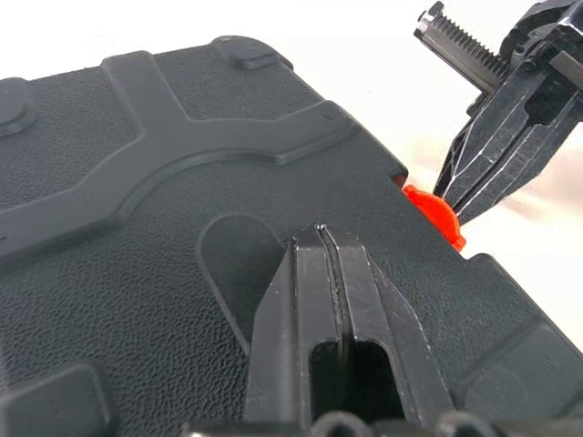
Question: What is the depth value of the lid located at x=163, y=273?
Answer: Estimated at 9.3 cm.

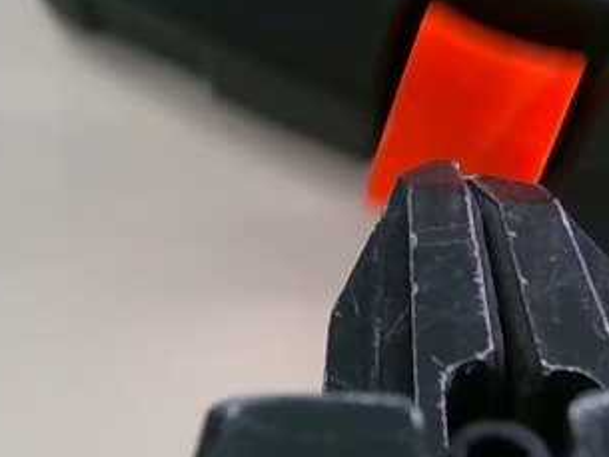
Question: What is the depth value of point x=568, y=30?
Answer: Estimated at 12.1 cm.

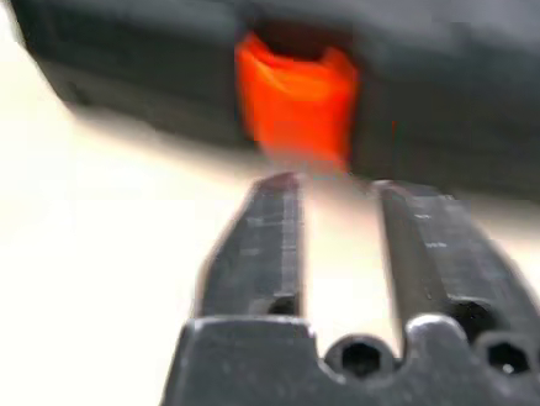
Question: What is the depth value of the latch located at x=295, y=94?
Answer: Estimated at 13.9 cm.

